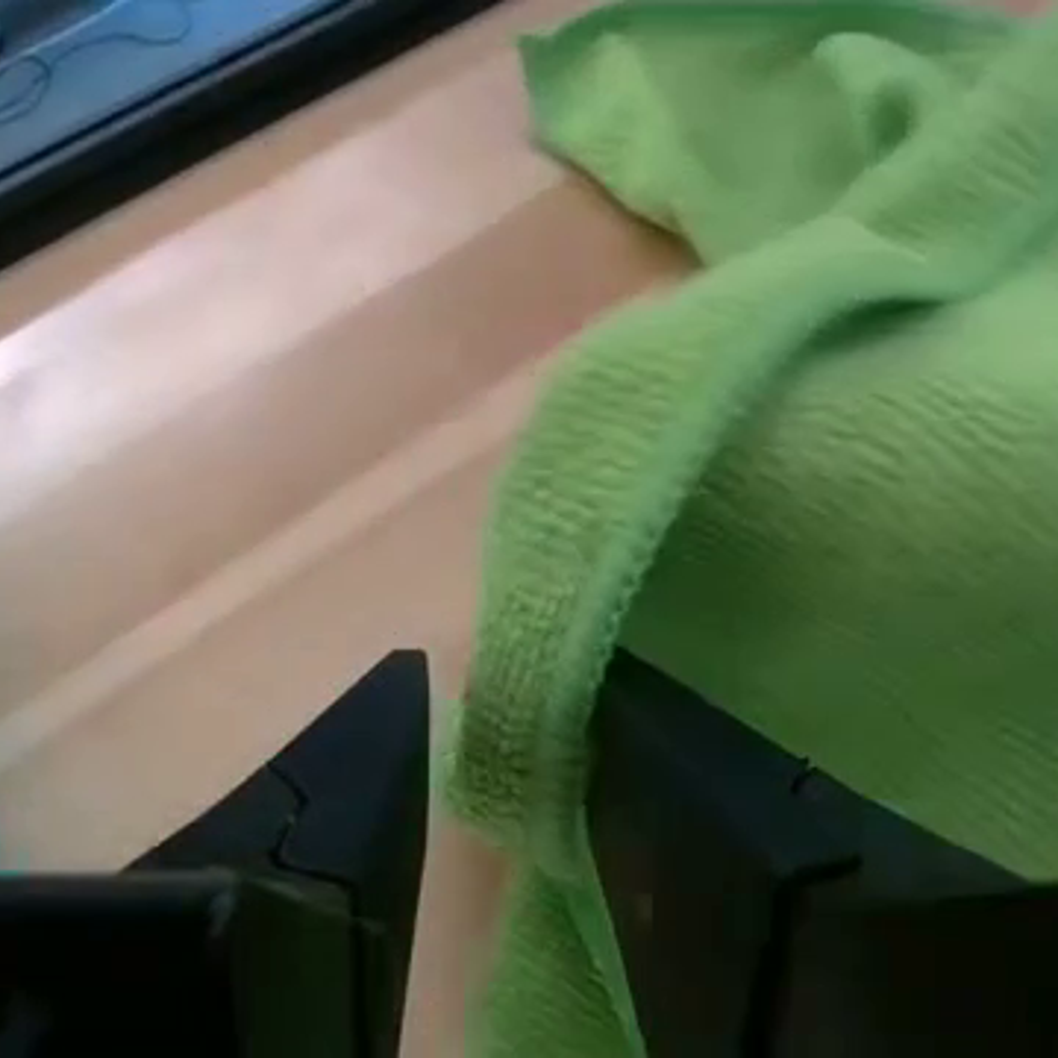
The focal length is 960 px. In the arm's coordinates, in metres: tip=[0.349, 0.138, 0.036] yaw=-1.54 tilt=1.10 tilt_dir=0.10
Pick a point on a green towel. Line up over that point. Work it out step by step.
Green towel: pixel (918, 483)
Spot straight below the gripper: (490, 703)
Offset right in the picture ~ 0.052 m
Offset up in the picture ~ 0.018 m
Picture right, in the arm's axes = (cos(yaw), sin(yaw)) = (cos(-1.54), sin(-1.54)) = (0.031, -1.000)
Picture up, in the arm's axes = (-sin(yaw), cos(yaw)) = (1.000, 0.031)
Move = offset right * picture right + offset up * picture up = 0.052 * (0.031, -1.000) + 0.018 * (1.000, 0.031) = (0.020, -0.051) m
Goal = tip + move = (0.349, 0.138) + (0.020, -0.051) = (0.369, 0.087) m
Distance to move = sqrt(0.020**2 + (-0.051)**2) = 0.055 m
Lined up to begin with (within 0.02 m)? 0.055 >= 0.02, so no
